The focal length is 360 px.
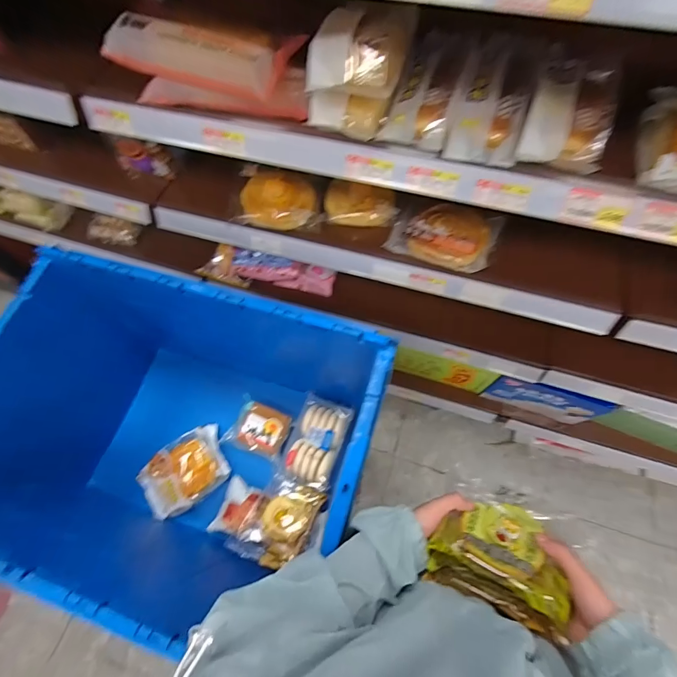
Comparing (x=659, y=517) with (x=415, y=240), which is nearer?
(x=415, y=240)

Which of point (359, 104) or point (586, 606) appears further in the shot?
point (359, 104)

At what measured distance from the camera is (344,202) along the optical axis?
2.277ft

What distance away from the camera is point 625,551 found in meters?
1.111

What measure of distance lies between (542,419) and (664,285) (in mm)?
636

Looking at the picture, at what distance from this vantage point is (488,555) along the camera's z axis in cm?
39.4

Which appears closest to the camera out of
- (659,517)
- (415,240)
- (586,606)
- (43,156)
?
(586,606)

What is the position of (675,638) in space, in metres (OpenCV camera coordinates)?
(1.012, 0.902, 1.093)

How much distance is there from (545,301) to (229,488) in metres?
0.695

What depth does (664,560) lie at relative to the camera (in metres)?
1.131

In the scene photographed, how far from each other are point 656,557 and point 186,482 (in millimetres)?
1407

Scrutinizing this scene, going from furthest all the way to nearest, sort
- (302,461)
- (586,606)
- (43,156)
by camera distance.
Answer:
1. (43,156)
2. (302,461)
3. (586,606)

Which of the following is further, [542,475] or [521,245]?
[542,475]

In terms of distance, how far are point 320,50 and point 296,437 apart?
2.106ft

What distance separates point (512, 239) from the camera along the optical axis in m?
0.696

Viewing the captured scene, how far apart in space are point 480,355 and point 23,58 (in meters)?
1.074

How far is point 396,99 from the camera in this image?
0.480 m

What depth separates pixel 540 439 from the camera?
125.8 centimetres

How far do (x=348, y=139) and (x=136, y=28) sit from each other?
0.292m

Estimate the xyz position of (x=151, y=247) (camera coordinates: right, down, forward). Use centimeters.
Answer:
(-58.0, -28.2, 112.6)

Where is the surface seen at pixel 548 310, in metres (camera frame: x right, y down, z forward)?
(0.372, -0.050, 0.643)

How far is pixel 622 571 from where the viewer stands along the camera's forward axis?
109.8 centimetres

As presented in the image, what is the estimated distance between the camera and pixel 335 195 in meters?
0.700
